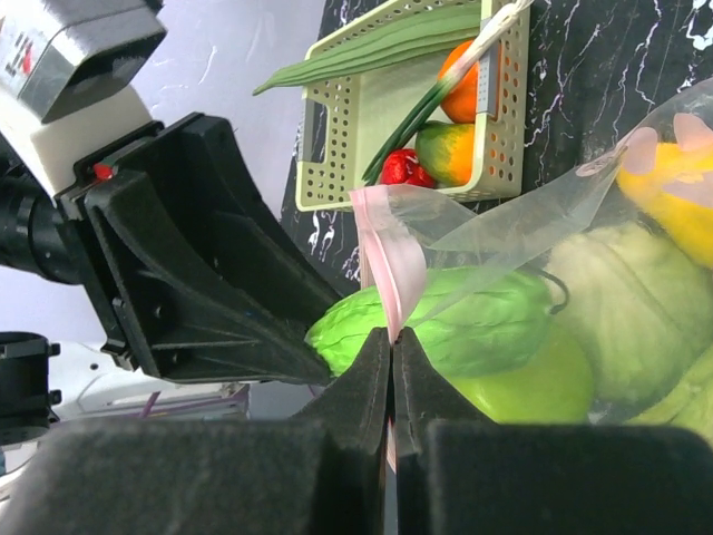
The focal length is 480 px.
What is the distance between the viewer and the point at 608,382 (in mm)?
217

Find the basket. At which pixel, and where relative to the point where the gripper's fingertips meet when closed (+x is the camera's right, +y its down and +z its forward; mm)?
(354, 123), offset (-12, -216, 509)

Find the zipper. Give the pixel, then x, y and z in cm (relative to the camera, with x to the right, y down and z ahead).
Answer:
[393,262], at (1.2, -0.1, 14.8)

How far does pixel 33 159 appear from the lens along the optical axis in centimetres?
17.9

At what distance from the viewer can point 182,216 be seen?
0.22 metres

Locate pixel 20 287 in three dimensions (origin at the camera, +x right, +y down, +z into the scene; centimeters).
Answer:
(-45.9, 2.7, 69.9)

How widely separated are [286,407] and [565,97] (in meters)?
0.60

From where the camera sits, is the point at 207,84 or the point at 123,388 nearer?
the point at 123,388

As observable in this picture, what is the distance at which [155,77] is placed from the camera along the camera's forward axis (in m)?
0.70

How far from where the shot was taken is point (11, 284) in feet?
2.28

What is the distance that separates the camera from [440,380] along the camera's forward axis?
0.323 ft

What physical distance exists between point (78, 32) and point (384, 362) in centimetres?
13.7

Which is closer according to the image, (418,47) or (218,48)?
(418,47)

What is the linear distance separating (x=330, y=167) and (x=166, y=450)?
0.63 metres

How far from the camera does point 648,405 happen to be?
0.22 meters

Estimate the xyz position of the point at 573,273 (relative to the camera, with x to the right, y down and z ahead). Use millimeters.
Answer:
(107, 3, 230)

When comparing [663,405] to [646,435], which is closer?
[646,435]

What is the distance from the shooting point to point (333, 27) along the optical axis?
2.405 feet

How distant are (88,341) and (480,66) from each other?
69.1cm
